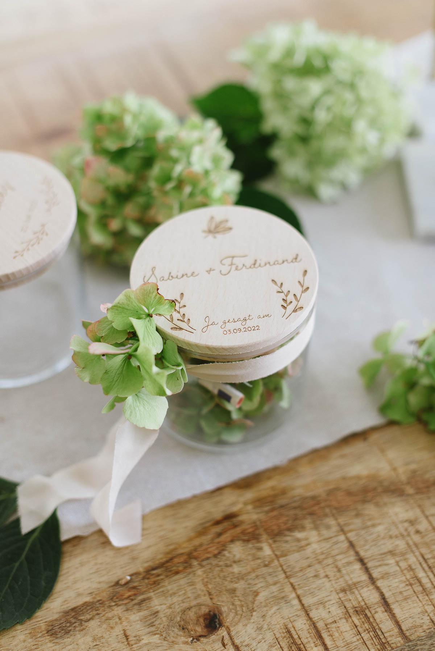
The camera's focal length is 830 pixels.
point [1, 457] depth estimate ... 502 millimeters
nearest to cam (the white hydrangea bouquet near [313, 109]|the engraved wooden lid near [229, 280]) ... the engraved wooden lid
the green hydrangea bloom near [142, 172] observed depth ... 544 millimeters
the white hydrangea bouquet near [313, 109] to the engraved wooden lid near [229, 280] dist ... 213 millimeters
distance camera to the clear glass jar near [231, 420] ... 479 millimeters
